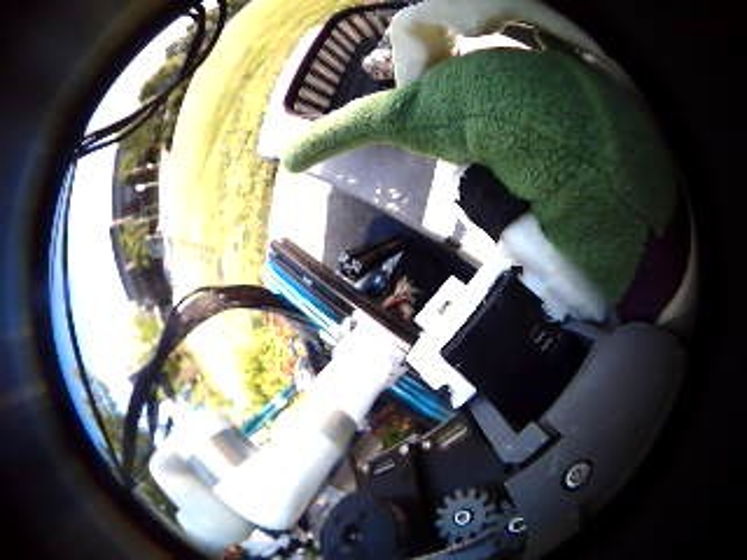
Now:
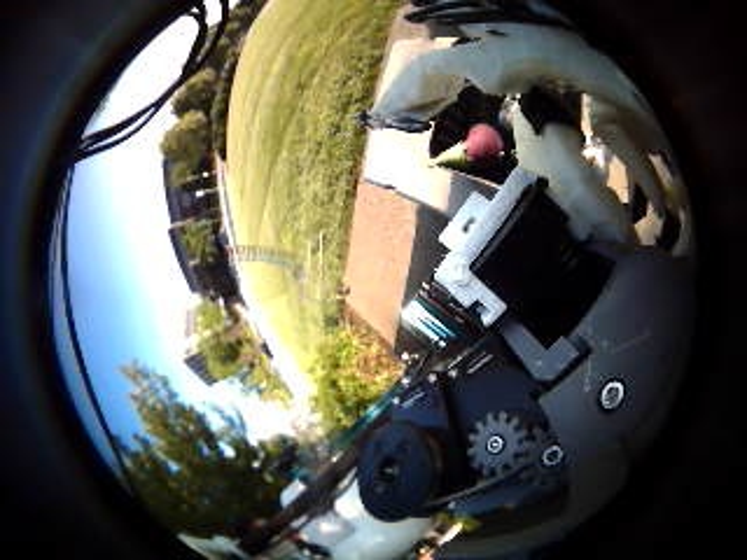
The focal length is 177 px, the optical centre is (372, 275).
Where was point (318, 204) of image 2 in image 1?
[241, 194]
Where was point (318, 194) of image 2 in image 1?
[241, 185]
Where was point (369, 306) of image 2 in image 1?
hidden
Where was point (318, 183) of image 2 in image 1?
[243, 172]
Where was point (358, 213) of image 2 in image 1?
[275, 202]
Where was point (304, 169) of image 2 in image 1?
[233, 159]
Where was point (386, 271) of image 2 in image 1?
hidden
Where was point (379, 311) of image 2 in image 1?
hidden
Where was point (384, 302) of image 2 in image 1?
hidden
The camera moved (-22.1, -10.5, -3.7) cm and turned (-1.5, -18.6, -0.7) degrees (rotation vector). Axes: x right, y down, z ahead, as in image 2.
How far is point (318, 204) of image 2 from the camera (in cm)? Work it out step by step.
Same point in image 1: (241, 194)
Lens distortion: too large to triangulate
Depth by eye ≈ 189.4 cm
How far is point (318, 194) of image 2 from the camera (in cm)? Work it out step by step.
Same point in image 1: (241, 185)
Lens distortion: too large to triangulate
Depth by eye ≈ 183.1 cm
